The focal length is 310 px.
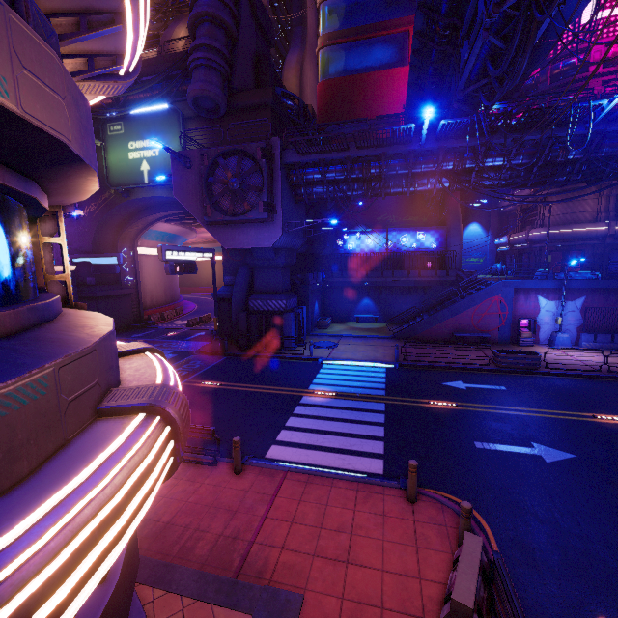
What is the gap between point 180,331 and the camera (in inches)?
1186

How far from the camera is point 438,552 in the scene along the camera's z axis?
6496 mm

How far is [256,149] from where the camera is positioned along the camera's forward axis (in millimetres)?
17234

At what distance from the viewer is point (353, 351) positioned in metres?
21.4

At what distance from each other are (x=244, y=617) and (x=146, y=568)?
2355mm

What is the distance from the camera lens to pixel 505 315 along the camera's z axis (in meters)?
22.6

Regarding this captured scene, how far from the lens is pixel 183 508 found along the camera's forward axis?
7812mm

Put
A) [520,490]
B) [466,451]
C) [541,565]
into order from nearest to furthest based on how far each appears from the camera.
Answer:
1. [541,565]
2. [520,490]
3. [466,451]

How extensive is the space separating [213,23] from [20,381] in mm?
27870

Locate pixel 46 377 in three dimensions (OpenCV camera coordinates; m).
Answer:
(-1.86, 0.48, 2.19)

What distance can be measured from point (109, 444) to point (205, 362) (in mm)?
18846

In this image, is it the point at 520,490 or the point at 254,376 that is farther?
the point at 254,376

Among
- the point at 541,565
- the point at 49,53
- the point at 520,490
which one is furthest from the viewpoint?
the point at 520,490

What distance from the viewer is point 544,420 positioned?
39.9 feet

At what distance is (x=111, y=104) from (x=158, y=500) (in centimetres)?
3161

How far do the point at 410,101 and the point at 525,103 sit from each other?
950 cm

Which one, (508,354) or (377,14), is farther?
(377,14)

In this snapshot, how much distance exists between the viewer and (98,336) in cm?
305

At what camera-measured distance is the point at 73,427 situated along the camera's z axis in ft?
8.07

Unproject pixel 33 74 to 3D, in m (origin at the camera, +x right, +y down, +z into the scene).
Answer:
(-1.93, -1.64, 2.16)

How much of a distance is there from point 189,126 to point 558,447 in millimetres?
29549

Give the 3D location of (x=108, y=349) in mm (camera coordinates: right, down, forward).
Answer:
(-2093, 419, 3229)

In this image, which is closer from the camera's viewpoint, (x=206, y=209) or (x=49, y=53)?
(x=49, y=53)
